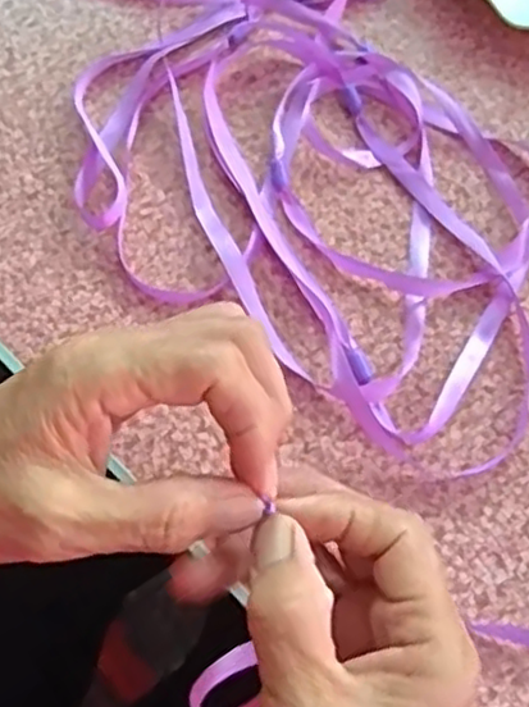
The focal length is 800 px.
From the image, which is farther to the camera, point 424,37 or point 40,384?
point 424,37

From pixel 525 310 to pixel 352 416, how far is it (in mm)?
102

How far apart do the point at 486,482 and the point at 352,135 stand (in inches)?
7.50

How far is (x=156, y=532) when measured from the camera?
246mm

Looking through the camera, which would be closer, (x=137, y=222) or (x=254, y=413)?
(x=254, y=413)

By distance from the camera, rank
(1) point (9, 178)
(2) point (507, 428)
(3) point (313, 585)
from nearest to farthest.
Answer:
(3) point (313, 585), (2) point (507, 428), (1) point (9, 178)

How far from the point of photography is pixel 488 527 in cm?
35.2

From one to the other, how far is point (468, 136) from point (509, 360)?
12.6cm

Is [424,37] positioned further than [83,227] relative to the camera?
Yes

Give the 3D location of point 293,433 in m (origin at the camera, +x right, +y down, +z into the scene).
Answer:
(0.014, 0.036, 0.365)

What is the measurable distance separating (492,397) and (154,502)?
189 millimetres

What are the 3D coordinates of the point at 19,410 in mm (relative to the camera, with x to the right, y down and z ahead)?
(-74, 17, 249)

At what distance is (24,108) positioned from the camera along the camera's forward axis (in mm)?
418

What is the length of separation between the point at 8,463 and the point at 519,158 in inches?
11.90

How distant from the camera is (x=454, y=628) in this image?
0.248m

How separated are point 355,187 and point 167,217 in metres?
0.098

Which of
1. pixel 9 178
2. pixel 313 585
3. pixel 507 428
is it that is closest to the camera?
pixel 313 585

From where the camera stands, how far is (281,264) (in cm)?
39.2

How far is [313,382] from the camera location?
37.1 centimetres

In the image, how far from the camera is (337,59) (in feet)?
1.380

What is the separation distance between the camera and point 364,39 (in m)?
0.434

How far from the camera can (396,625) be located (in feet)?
0.827

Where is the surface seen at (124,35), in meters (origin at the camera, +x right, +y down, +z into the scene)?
(-0.078, -0.177, 0.434)
